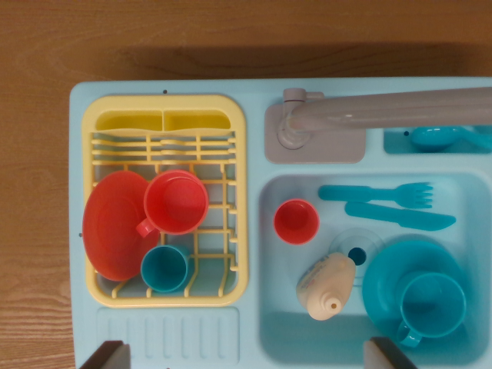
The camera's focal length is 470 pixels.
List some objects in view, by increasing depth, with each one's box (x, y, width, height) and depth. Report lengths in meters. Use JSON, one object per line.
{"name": "beige toy bottle", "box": [296, 253, 60, 68], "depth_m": 0.387}
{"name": "blue spoon", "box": [411, 126, 81, 26], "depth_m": 0.415}
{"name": "red plate", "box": [82, 171, 77, 110], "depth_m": 0.416}
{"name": "yellow dish rack", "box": [81, 95, 167, 213], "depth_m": 0.434}
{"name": "light blue toy sink", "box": [69, 78, 423, 291], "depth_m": 0.447}
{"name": "small teal cup", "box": [141, 245, 50, 48], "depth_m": 0.447}
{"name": "blue bowl", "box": [362, 240, 101, 101], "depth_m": 0.456}
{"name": "small teal cup", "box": [395, 271, 71, 76], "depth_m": 0.456}
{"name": "blue fork", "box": [318, 182, 115, 26], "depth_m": 0.458}
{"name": "small red cup", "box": [136, 170, 72, 67], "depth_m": 0.459}
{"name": "blue knife", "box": [345, 202, 111, 29], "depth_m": 0.459}
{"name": "small red cup", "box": [274, 198, 46, 47], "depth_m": 0.465}

